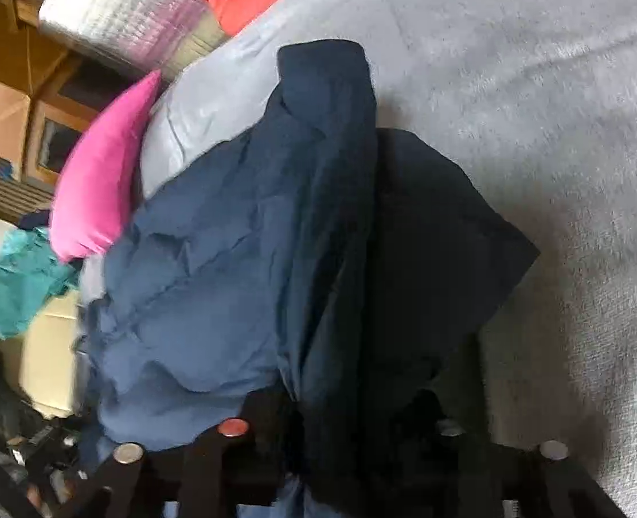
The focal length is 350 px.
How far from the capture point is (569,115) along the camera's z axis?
0.13 meters

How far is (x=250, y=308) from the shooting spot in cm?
14.7

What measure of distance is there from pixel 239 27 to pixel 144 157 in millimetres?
339

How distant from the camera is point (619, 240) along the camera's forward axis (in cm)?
9.8

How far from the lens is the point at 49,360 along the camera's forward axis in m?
0.71

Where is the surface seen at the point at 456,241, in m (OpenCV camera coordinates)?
(0.041, -0.005, 0.100)

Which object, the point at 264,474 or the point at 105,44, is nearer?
the point at 264,474

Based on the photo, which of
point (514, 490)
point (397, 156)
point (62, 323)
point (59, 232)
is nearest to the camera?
point (514, 490)

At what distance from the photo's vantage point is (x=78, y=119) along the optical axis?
80.6cm

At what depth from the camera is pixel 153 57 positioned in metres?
0.88

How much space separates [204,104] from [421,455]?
0.62 meters

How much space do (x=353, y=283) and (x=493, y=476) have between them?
0.06 metres

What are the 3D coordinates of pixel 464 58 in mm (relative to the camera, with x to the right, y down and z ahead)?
(90, -127, 182)

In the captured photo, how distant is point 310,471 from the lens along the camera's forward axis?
0.08m

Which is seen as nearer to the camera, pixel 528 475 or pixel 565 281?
pixel 528 475

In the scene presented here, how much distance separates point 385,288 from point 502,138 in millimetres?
113

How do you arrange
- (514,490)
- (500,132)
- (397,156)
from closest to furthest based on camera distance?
(514,490) < (397,156) < (500,132)

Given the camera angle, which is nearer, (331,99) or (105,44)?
(331,99)

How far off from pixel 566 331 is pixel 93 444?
472 millimetres

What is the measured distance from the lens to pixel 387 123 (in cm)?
21.3

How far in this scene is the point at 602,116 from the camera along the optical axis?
11.2cm

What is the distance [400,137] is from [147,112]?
684 mm

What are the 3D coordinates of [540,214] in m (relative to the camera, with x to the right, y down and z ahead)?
(0.094, -0.020, 0.128)
